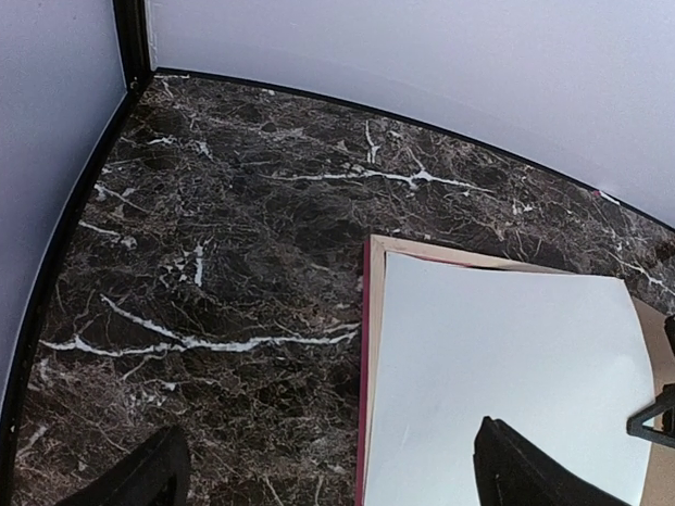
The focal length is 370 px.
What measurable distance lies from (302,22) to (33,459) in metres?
0.514

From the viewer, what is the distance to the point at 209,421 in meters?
0.259

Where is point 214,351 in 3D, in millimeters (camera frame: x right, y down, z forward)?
(-99, 80, 285)

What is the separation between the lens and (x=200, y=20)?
36.7 centimetres

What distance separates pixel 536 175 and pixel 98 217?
571 millimetres

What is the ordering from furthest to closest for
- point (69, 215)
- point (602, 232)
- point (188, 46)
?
point (602, 232) > point (188, 46) > point (69, 215)

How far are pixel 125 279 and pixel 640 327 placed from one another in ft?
2.187

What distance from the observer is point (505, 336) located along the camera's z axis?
35.7 cm

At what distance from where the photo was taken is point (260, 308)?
1.023ft

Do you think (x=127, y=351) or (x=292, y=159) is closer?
(x=127, y=351)

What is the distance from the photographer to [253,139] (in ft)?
1.278

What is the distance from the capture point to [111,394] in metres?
0.245

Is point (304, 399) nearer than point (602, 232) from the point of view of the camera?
Yes

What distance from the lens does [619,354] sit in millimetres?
394

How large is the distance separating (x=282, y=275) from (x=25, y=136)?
27.4 cm

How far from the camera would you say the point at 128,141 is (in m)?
0.347

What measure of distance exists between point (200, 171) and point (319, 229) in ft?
0.443

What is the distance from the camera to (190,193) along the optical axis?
1.120ft

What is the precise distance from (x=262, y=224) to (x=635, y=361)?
1.728 ft

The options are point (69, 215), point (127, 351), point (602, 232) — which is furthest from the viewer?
point (602, 232)

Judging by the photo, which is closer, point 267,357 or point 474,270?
point 267,357

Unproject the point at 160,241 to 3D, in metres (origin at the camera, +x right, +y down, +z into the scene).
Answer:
(-0.160, -0.010, 0.312)

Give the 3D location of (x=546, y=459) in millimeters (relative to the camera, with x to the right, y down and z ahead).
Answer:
(48, 47, 67)
